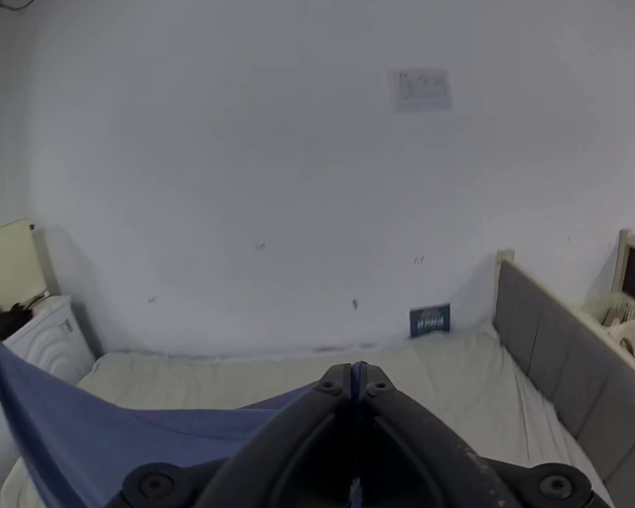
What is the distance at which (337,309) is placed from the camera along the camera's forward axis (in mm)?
1156

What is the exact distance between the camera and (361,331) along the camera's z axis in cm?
117.4

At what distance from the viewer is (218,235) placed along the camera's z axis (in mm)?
1125

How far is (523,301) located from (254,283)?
3.330 feet

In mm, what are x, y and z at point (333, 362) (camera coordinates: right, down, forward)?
(56, 429, 1078)

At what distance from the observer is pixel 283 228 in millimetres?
1084

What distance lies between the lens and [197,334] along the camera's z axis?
50.49 inches

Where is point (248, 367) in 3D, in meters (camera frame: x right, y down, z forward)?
(-0.300, 0.470, 1.120)

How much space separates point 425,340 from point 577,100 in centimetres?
125.9

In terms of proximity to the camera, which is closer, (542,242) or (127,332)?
(542,242)

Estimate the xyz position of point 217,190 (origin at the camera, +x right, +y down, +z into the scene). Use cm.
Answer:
(-39.9, -24.3, 107.1)

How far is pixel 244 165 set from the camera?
3.374ft

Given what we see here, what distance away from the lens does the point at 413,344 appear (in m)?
1.078

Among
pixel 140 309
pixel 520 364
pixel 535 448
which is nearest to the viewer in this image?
pixel 535 448

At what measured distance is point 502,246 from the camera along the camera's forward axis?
3.262ft

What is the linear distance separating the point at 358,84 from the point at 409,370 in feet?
3.418

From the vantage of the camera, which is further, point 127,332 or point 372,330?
point 127,332

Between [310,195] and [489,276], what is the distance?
80.3 centimetres

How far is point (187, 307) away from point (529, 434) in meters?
1.382

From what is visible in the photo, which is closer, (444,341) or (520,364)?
(520,364)

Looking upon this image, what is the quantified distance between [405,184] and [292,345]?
0.830 metres

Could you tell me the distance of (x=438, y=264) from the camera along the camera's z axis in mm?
1050

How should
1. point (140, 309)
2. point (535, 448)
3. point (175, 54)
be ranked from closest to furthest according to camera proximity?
1. point (535, 448)
2. point (175, 54)
3. point (140, 309)
